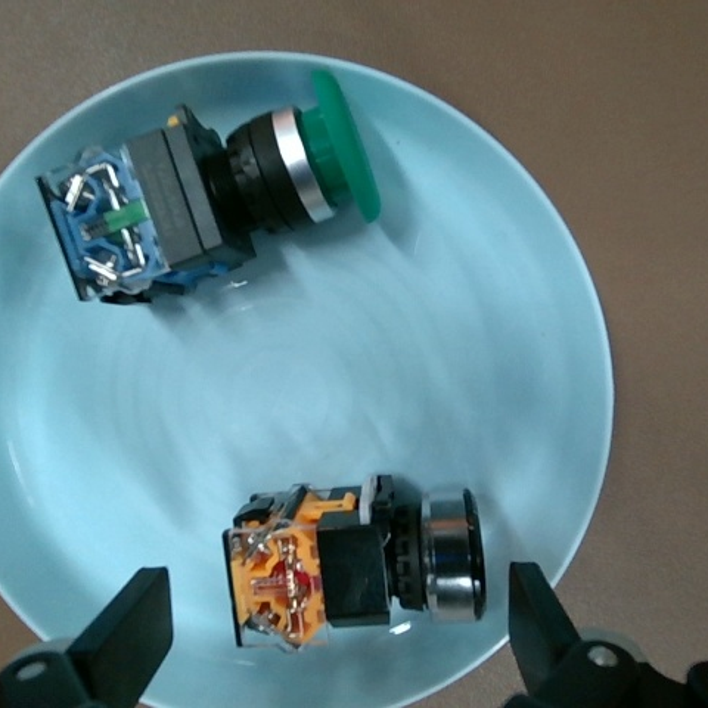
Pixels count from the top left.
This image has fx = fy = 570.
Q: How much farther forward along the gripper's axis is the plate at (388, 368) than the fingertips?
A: Around 0.006 m to go.
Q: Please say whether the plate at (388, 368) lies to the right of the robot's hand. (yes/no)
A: Yes
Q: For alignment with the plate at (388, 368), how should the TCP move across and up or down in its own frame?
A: Move the gripper 0.013 m to the right and 0.060 m up.
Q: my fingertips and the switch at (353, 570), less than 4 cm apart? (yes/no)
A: Yes
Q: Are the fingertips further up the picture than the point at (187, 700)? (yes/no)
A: Yes.
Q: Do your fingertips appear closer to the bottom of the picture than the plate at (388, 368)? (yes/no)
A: Yes.
